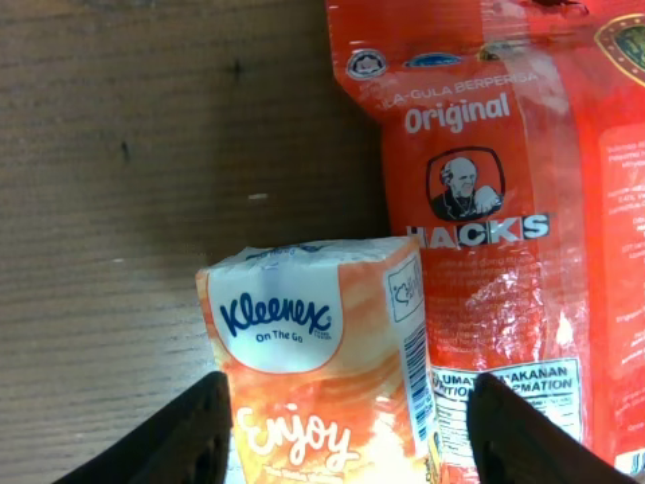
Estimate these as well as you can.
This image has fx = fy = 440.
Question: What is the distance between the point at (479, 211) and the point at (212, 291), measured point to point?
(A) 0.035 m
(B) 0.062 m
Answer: (B)

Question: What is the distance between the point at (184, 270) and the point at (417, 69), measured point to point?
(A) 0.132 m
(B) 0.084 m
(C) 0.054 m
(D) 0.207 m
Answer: (B)

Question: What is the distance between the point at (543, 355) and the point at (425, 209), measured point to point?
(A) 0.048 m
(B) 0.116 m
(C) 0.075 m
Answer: (A)

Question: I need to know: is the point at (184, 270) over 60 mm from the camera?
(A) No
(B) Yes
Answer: (B)

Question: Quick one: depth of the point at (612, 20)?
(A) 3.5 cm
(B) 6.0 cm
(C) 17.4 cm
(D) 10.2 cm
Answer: (D)

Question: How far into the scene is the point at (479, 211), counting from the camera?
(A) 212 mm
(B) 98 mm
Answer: (B)

